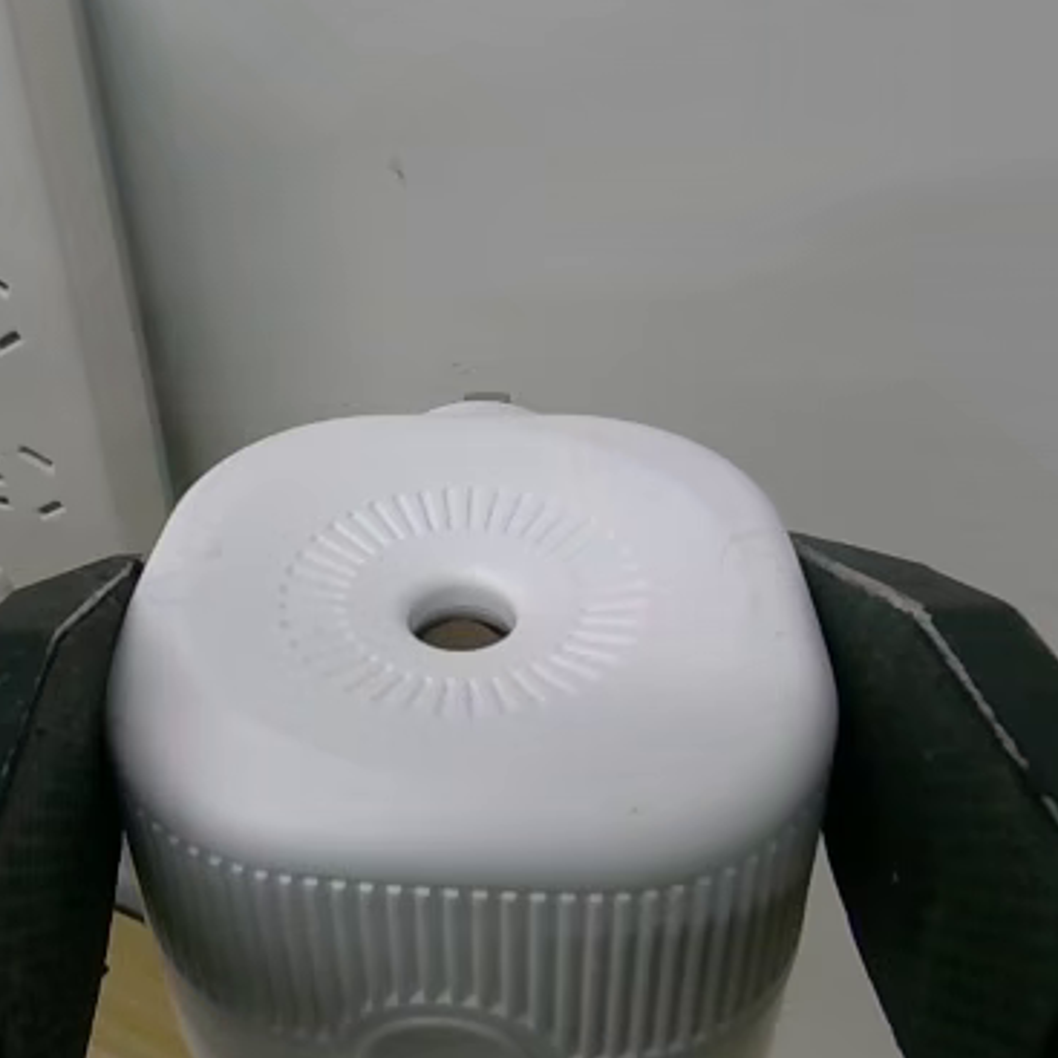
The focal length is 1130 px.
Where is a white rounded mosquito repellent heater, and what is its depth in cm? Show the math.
Position in the image: (471, 687)
Opposite edges: (122, 782), (823, 782)
Size in pixels = 823 - 122 = 701 px
Real size ≈ 4.8 cm
Distance from the camera = focal length * real size / size in pixels = 1130 * 4.8 / 701 = 7.7 cm
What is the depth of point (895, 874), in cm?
7.7
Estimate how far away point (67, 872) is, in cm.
7.4
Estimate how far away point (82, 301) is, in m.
0.201
